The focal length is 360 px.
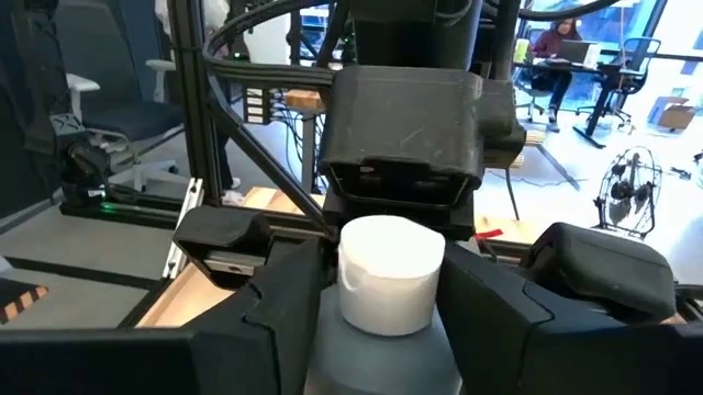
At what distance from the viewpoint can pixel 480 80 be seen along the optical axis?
101 millimetres

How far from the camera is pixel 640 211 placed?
209.8cm

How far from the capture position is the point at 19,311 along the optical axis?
139.6 centimetres

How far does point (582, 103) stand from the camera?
4.119 meters

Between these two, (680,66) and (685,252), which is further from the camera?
(680,66)

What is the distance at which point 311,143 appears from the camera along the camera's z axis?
5.283 ft

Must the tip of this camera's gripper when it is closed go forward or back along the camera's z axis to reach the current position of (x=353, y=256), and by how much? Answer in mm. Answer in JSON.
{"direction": "back", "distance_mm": 26}

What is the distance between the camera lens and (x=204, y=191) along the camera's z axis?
56.1 centimetres

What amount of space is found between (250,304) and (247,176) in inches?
94.84

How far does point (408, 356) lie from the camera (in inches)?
3.26

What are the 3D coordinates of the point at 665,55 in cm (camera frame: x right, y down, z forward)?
(333.8, -146.4, 373.7)

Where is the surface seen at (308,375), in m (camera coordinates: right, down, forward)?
(-0.010, 0.045, 0.088)

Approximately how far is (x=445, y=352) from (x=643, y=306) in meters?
0.071

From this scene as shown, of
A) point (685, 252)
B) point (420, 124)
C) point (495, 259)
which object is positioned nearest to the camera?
point (420, 124)

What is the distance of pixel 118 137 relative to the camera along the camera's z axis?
1.944 m

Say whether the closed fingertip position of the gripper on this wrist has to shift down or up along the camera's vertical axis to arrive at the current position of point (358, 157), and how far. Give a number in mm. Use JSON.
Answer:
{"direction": "up", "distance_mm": 28}

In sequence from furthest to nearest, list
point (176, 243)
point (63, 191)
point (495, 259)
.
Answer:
point (63, 191)
point (495, 259)
point (176, 243)

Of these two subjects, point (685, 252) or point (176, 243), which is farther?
point (685, 252)

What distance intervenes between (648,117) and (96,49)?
5369 mm

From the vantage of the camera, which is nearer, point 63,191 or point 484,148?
point 484,148

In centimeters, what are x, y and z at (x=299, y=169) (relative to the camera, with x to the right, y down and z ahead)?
(-24.3, -11.8, 173.6)

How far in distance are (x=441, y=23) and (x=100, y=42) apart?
2.578 metres

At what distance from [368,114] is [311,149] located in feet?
5.053

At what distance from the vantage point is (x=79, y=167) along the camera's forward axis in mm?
582

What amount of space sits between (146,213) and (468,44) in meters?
0.634

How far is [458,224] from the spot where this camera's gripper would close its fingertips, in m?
0.034

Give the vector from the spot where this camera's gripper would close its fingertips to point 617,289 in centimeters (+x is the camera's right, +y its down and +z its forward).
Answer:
(7.3, 1.1, 0.1)
